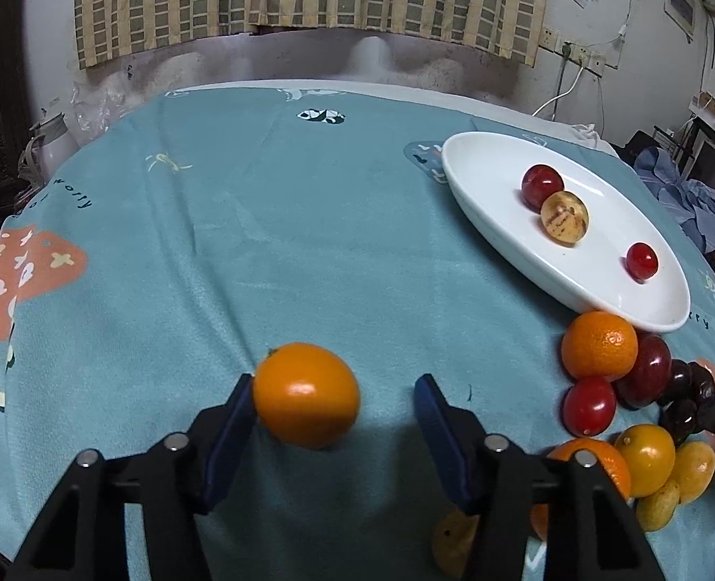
nearer the camera? the point at column 229, row 433 or the point at column 141, row 84
The point at column 229, row 433.
What's the as-the-crow-flies distance from the point at column 466, row 148 to the point at column 141, row 84, in cm? Don't use digits.
One hundred twelve centimetres.
Give the range difference of the point at column 416, row 33 relative to the point at column 313, row 192. Use cm. Don't use digits.
Forty-six centimetres.
Please determine whether the point at column 139, row 396 is closer to the camera than the point at column 270, row 217. (Y/N)
Y.
So how far away from us is the point at column 466, row 148 in this picture, in cm? Don't use digits.
Twenty-six centimetres.
